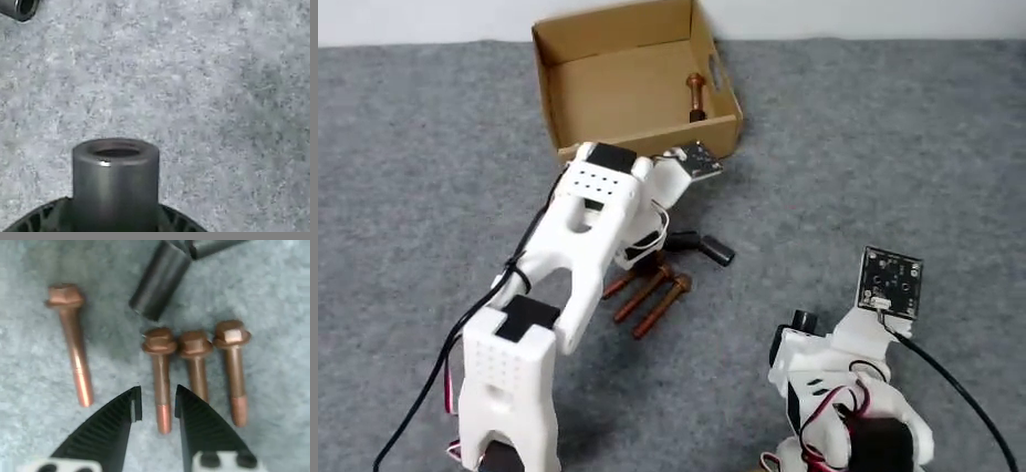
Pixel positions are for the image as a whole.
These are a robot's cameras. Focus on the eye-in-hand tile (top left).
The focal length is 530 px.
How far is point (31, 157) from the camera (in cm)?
22.7
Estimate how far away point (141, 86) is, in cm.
22.4
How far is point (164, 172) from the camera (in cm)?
21.6
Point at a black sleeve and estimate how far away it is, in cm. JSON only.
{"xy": [113, 218], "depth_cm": 11.5}
